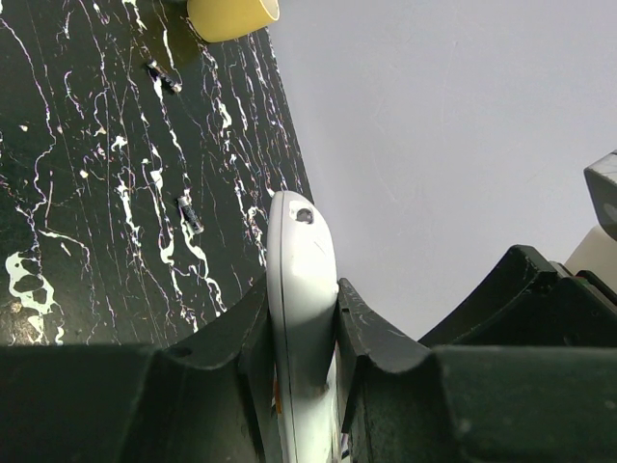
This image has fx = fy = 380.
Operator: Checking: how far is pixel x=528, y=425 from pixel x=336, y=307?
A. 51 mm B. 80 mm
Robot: B.
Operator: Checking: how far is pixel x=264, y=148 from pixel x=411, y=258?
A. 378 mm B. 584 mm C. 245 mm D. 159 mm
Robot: A.
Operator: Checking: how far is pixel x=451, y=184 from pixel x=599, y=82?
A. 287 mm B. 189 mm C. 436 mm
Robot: A.
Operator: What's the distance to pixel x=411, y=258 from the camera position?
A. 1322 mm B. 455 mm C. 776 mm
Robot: C.
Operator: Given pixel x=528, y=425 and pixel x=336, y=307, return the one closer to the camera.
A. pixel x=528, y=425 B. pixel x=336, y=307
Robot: A.
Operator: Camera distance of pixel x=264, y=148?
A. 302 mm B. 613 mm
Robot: B.
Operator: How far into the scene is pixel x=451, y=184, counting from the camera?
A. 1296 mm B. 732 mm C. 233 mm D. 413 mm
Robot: B.
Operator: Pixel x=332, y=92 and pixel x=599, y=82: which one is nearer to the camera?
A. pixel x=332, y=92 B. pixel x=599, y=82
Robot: B.
